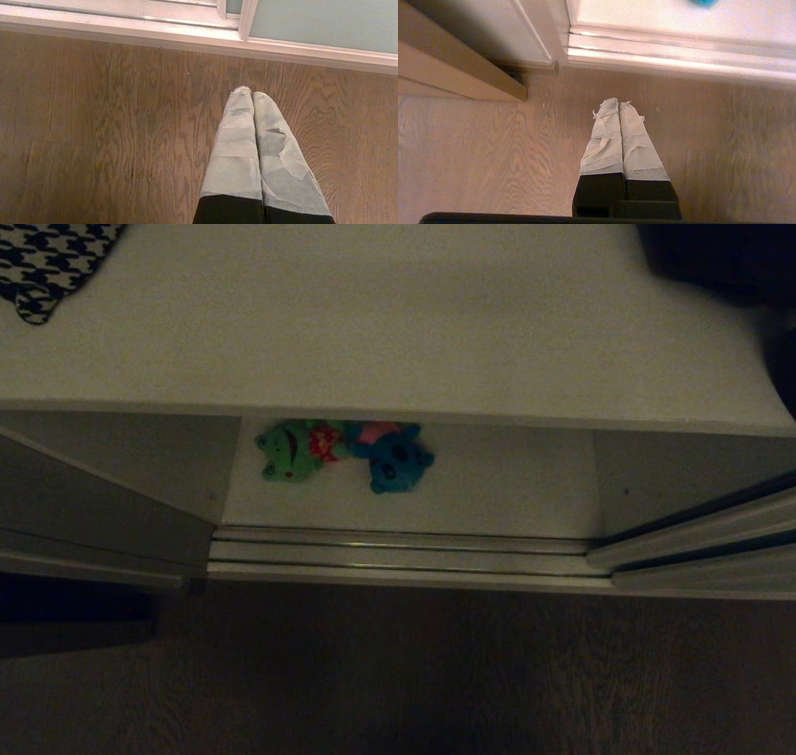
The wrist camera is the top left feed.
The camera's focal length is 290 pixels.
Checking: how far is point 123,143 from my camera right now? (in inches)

24.9 inches

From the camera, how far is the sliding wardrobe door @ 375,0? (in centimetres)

35.4 centimetres

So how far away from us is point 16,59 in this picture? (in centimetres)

66.0 centimetres

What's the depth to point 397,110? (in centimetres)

62.0 centimetres

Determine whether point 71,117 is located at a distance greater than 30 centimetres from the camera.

yes

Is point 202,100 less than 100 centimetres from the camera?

yes

